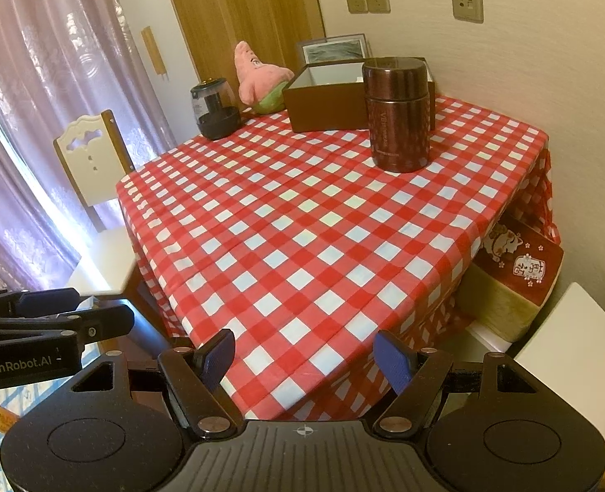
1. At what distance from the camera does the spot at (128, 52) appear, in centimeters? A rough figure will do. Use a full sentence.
The distance from the camera to the spot at (128, 52) is 117 centimeters.
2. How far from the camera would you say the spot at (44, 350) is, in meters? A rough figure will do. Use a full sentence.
The depth of the spot at (44, 350) is 0.10 meters.
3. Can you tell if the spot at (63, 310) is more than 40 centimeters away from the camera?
no
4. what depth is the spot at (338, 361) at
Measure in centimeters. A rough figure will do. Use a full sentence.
The range from the camera to the spot at (338, 361) is 31 centimeters.
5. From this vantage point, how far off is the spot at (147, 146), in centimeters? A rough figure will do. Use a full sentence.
The range from the camera to the spot at (147, 146) is 150 centimeters.
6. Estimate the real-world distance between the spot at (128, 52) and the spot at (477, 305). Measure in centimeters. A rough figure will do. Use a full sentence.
The straight-line distance between the spot at (128, 52) and the spot at (477, 305) is 181 centimeters.
